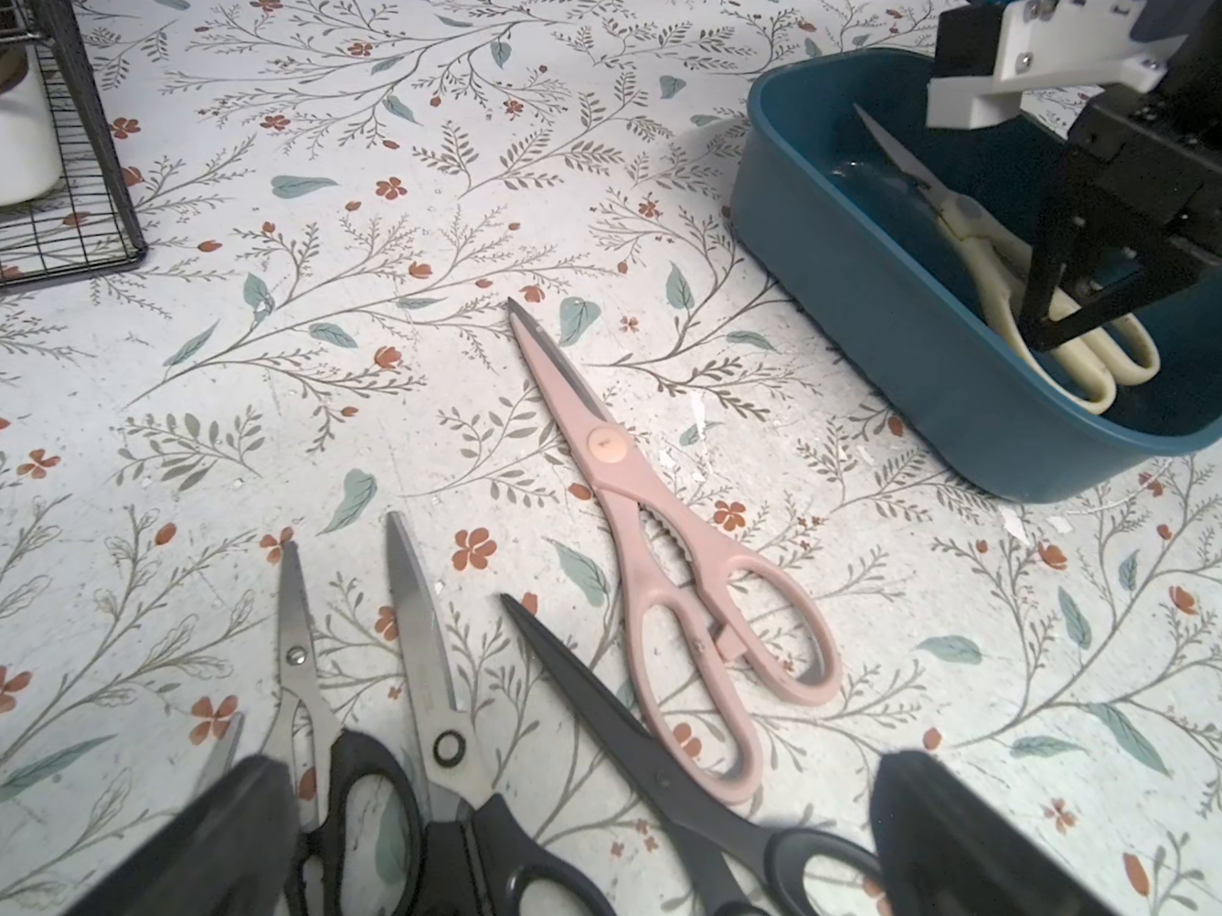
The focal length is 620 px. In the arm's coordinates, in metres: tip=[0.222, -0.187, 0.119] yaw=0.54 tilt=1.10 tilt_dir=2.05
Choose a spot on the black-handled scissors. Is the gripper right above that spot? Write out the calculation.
Black-handled scissors: at (459, 800)
Going straight down, the gripper lands at: (533, 842)
Error right in the image ≈ -0.022 m
Error up in the image ≈ 0.011 m
Image right, in the arm's axes = (cos(yaw), sin(yaw)) = (cos(0.54), sin(0.54)) = (0.858, 0.514)
Image up, in the arm's axes = (-sin(yaw), cos(yaw)) = (-0.514, 0.858)
Move = error right × image right + error up × image up = -0.022 × (0.858, 0.514) + 0.011 × (-0.514, 0.858) = (-0.025, -0.002) m
New position = tip + move = (0.222, -0.187) + (-0.025, -0.002) = (0.197, -0.189) m
Distance to move = √((-0.025)² + (-0.002)²) = 0.025 m
Lined up (within 0.02 m)? 0.025 ≥ 0.02, so no
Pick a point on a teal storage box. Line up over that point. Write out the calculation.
Teal storage box: at (838, 268)
Going straight down, the gripper lands at: (533, 842)
Error right in the image ≈ 0.127 m
Error up in the image ≈ 0.206 m
Image right, in the arm's axes = (cos(yaw), sin(yaw)) = (cos(0.54), sin(0.54)) = (0.858, 0.514)
Image up, in the arm's axes = (-sin(yaw), cos(yaw)) = (-0.514, 0.858)
Move = error right × image right + error up × image up = 0.127 × (0.858, 0.514) + 0.206 × (-0.514, 0.858) = (0.003, 0.242) m
New position = tip + move = (0.222, -0.187) + (0.003, 0.242) = (0.225, 0.055) m
Distance to move = √(0.003² + 0.242²) = 0.242 m
Lined up before the move (within 0.02 m)? 0.242 ≥ 0.02, so no
